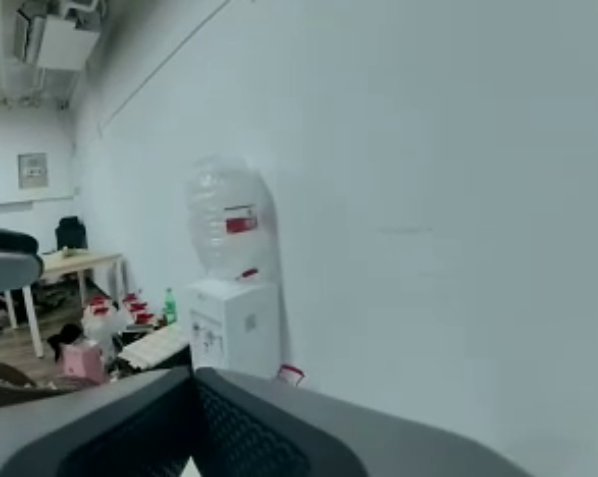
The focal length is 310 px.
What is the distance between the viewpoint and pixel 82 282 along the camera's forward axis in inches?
114.67

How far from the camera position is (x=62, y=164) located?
3.726 metres

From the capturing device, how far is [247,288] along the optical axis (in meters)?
1.159

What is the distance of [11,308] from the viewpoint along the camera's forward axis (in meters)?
2.189

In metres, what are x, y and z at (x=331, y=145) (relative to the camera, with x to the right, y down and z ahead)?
(0.113, -0.298, 1.005)

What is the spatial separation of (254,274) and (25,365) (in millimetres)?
2094

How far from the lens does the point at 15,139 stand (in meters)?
3.106

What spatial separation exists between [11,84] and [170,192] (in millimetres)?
3464

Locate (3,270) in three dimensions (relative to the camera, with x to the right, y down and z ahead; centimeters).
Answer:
(-20.9, 2.7, 15.6)

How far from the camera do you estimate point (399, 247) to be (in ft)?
3.015

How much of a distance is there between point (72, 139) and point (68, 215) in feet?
4.048

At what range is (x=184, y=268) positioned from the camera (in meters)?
1.798

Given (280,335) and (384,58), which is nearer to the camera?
(384,58)

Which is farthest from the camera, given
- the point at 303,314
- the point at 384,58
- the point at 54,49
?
the point at 54,49

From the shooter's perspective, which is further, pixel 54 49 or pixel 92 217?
pixel 92 217

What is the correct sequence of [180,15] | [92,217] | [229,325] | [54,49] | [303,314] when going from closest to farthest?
[229,325] < [303,314] < [180,15] < [54,49] < [92,217]

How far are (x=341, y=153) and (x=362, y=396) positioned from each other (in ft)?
2.704

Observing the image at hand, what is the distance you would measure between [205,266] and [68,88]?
4.180 m

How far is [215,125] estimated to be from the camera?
4.557 feet

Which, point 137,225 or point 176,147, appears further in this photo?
point 137,225

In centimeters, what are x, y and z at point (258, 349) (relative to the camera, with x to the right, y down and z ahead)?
(-14.7, 44.3, 119.5)

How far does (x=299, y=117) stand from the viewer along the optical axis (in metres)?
1.067

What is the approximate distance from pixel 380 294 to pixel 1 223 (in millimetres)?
4983
